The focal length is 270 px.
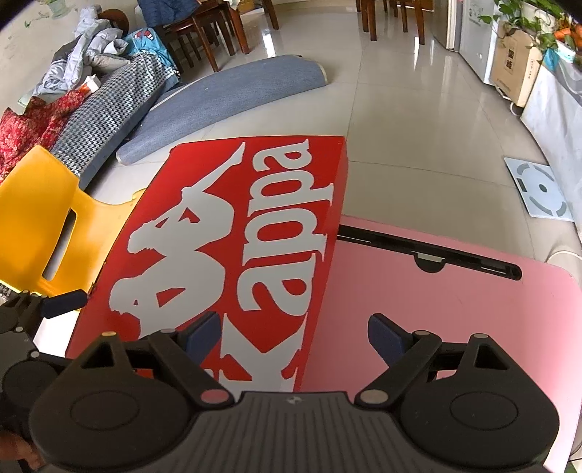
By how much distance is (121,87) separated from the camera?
0.990 metres

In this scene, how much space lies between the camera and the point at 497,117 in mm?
829

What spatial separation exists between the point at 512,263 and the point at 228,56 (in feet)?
7.208

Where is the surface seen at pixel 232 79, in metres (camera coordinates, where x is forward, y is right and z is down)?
(1.112, -0.298, -0.844)

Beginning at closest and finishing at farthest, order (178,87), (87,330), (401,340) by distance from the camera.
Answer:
(401,340)
(87,330)
(178,87)

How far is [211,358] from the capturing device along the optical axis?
0.184m

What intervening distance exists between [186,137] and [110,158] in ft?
1.659

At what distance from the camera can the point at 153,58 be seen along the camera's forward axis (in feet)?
3.596

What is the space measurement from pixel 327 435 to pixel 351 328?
0.262m

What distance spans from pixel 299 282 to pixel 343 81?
1247 millimetres

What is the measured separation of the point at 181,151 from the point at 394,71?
1.307 meters

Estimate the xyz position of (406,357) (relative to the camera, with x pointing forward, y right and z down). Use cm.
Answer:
(7.2, 3.4, 3.1)

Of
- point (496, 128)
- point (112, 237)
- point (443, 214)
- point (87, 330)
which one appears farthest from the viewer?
point (496, 128)

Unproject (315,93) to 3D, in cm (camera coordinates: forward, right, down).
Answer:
(106.3, 10.0, -70.6)

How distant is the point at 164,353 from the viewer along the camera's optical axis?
0.239 feet

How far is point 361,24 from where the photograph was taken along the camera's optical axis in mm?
1708

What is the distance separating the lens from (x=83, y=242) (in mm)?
467

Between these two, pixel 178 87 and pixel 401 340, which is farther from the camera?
pixel 178 87

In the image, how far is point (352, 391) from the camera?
10.10 inches

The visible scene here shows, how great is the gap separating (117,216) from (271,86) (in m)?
0.865

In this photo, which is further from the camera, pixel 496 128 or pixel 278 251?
pixel 496 128

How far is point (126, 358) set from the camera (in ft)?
0.216

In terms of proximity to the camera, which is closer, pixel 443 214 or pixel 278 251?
pixel 278 251
